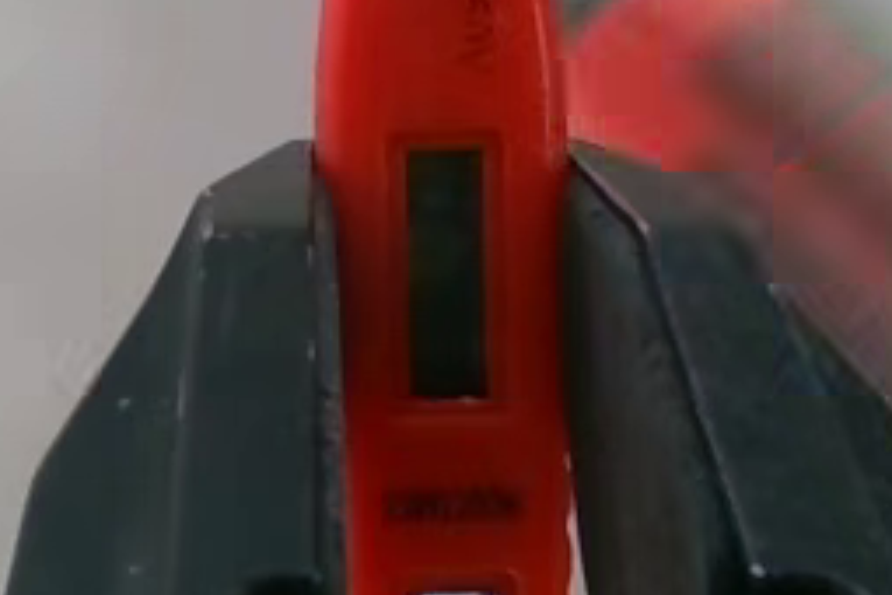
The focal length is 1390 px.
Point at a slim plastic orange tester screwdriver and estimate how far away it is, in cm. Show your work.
Pixel: (439, 155)
Opposite edges: (318, 86), (556, 83)
Apparent size = sqrt((556 - 318)**2 + (86 - 83)**2) = 238 px
Actual size ~ 1.5 cm
Depth = focal length * actual size / apparent size = 1390 * 1.5 / 238 = 8.8 cm
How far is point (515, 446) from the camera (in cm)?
8.8
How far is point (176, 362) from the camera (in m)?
0.072
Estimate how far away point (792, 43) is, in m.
0.145
